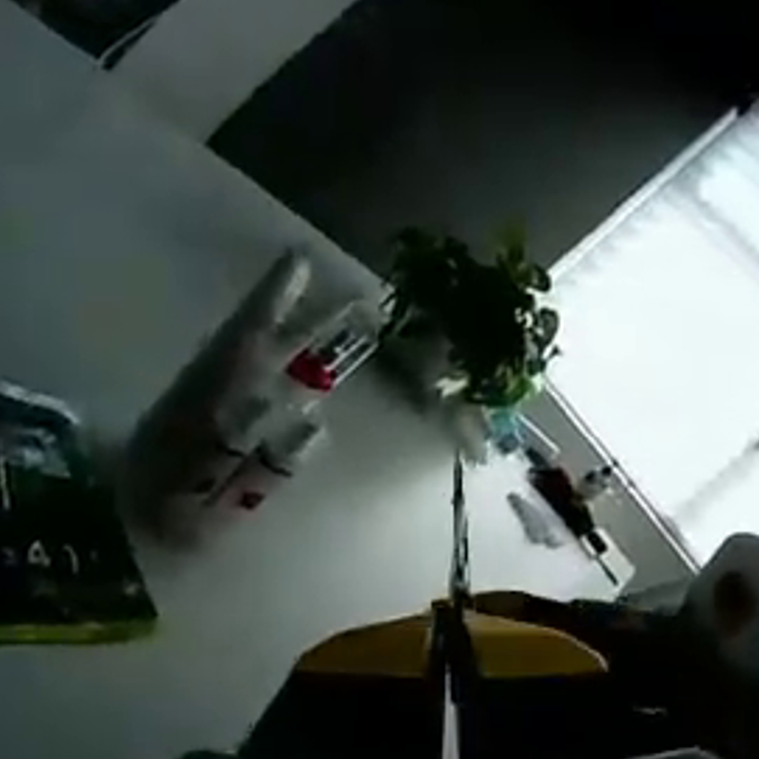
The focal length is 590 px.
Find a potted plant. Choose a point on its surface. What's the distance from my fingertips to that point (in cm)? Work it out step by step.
Where the fingertips would meet: pixel (430, 576), depth ≈ 12.4 cm
Potted plant: pixel (471, 320), depth ≈ 107.0 cm
Forward = object depth - fingertip depth = 107.0 - 12.4 = 94.6 cm
Right of the fingertips ≈ 5.6 cm
Down from the fingertips ≈ -10.0 cm
Total distance = sqrt(forward^2 + right^2 + down^2) = sqrt(94.6^2 + 5.6^2 + (-10.0)^2) = 95.3 cm
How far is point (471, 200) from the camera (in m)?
2.910
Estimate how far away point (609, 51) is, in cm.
286.7
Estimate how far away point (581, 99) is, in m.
2.856
